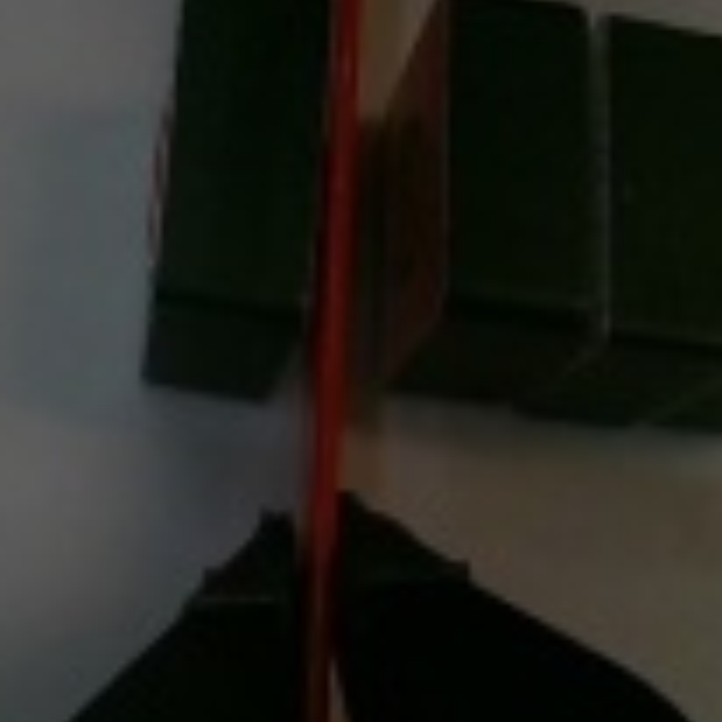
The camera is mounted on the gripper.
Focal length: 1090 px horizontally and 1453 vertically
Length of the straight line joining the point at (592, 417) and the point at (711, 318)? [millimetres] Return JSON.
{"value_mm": 30}
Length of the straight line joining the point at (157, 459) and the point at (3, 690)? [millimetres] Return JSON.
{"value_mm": 33}
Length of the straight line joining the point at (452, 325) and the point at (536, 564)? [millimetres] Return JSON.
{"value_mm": 41}
